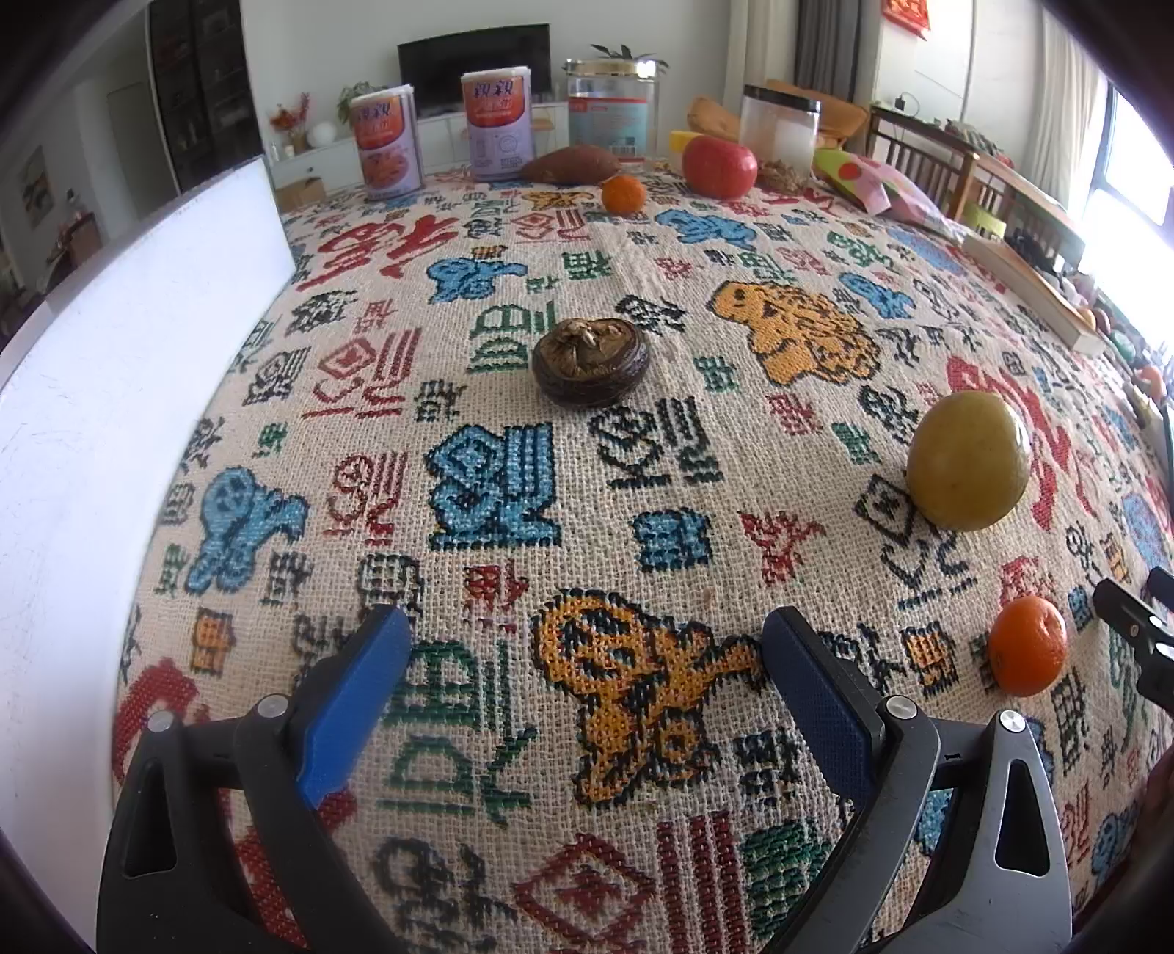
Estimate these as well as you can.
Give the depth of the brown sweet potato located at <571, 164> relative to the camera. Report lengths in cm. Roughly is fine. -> 32 cm.
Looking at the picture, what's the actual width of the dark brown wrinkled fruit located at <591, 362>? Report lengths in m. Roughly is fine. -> 0.04 m.
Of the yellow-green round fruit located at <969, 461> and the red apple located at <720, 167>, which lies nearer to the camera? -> The yellow-green round fruit.
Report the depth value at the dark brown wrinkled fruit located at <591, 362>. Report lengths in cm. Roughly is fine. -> 15 cm.
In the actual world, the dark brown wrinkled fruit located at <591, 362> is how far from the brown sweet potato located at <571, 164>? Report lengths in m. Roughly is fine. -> 0.29 m.
